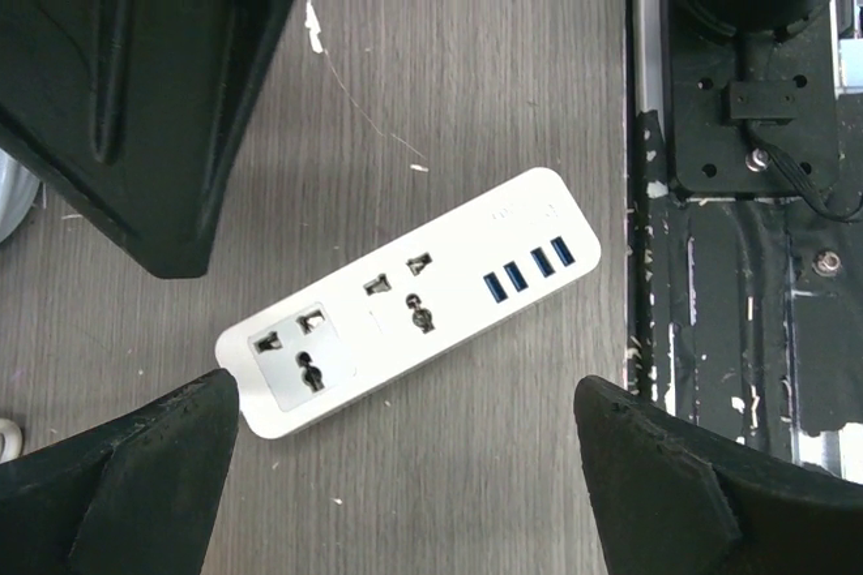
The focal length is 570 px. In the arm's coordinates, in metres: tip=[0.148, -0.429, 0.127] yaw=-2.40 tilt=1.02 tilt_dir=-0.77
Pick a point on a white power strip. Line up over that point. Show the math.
White power strip: at (469, 267)
Spot straight below the gripper: (431, 389)
Offset right in the picture ≈ 0.018 m
Offset up in the picture ≈ 0.047 m
Picture right, in the arm's axes = (cos(yaw), sin(yaw)) = (cos(-2.40), sin(-2.40)) = (-0.737, -0.675)
Picture up, in the arm's axes = (-sin(yaw), cos(yaw)) = (0.675, -0.737)
Move = offset right × picture right + offset up × picture up = 0.018 × (-0.737, -0.675) + 0.047 × (0.675, -0.737) = (0.018, -0.047) m
Target = tip + move = (0.148, -0.429) + (0.018, -0.047) = (0.166, -0.476) m
Length of the move = √(0.018² + (-0.047)²) = 0.050 m
Lined up already (within 0.02 m)? 0.050 ≥ 0.02, so no
